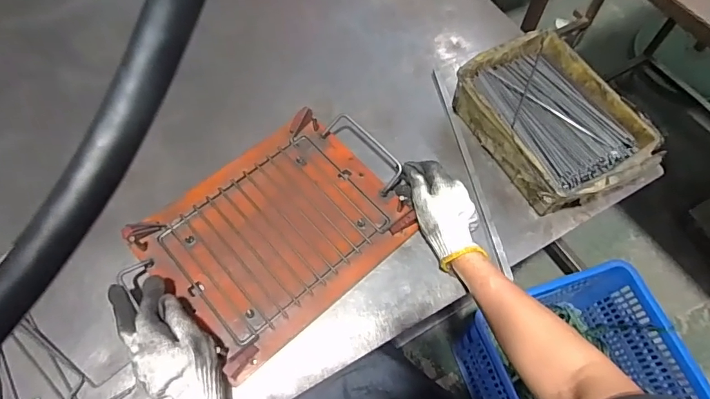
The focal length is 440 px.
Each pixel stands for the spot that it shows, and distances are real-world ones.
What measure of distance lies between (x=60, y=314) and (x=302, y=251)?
0.299m

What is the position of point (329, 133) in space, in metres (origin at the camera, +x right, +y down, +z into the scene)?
(-0.036, -0.097, 0.650)

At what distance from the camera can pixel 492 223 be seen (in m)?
0.595

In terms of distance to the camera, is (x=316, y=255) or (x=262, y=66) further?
(x=262, y=66)

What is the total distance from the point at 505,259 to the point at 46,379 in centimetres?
57.0

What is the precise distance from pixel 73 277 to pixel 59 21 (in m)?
0.465

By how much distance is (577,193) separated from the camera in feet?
1.773

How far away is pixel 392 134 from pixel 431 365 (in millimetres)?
766

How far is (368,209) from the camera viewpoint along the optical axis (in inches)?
23.54

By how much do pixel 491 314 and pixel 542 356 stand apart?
7.5 centimetres

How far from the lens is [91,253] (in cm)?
57.6

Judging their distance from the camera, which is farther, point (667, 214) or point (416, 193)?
point (667, 214)

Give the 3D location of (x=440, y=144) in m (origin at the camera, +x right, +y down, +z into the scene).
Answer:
(0.129, -0.083, 0.659)

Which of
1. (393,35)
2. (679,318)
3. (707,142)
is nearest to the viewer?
(393,35)

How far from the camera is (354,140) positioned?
66.1 cm

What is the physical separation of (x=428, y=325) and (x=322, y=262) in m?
0.722

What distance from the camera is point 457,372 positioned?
3.790ft

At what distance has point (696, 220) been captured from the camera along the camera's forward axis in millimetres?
1312

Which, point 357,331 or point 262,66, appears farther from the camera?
point 262,66

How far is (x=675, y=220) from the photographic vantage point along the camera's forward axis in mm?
1450

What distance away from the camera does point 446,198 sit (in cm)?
54.5

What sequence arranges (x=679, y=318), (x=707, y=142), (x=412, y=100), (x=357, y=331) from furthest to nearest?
(x=707, y=142) → (x=679, y=318) → (x=412, y=100) → (x=357, y=331)

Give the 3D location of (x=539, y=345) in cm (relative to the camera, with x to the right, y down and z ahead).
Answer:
(18.2, 14.4, 42.5)
